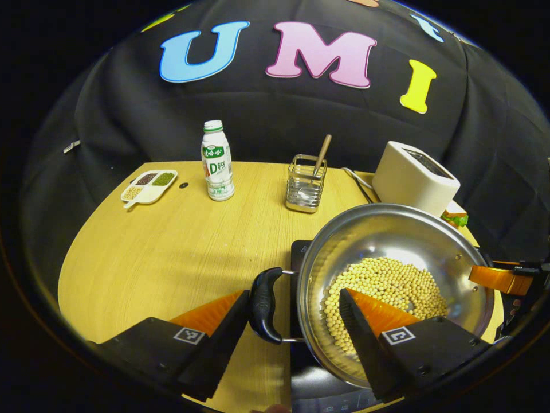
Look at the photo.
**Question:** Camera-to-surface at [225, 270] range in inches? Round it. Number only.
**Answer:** 11

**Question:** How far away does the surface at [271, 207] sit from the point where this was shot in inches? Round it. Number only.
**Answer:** 16

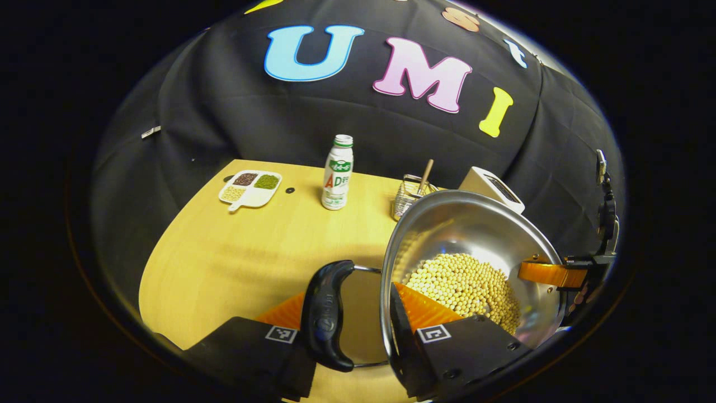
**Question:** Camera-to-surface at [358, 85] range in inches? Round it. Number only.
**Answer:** 19

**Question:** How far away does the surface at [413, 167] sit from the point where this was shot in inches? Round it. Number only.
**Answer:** 28

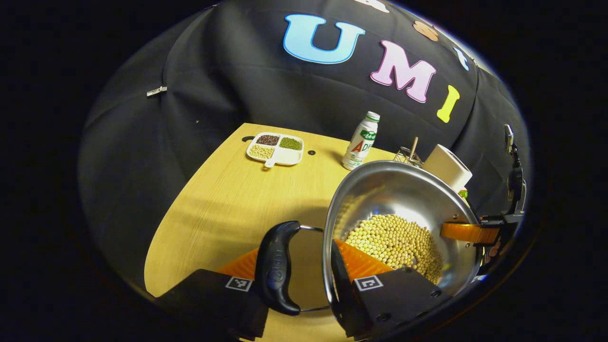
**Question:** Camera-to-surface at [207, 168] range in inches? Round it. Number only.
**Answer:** 14

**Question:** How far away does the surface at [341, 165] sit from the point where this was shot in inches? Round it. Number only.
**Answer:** 19

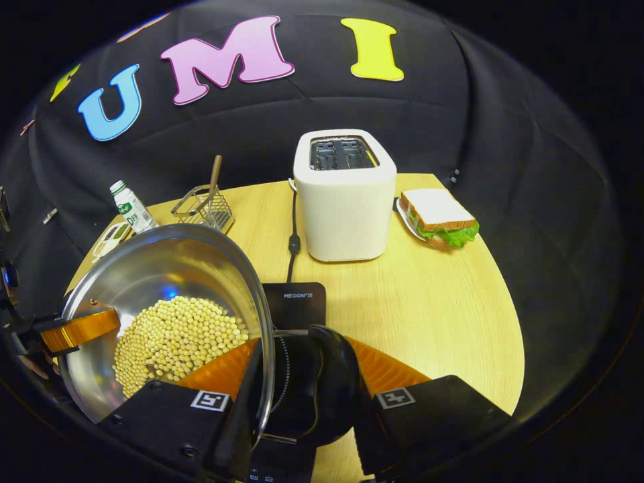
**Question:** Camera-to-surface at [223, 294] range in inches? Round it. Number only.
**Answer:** 7

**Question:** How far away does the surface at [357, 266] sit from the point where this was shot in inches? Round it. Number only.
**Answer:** 13

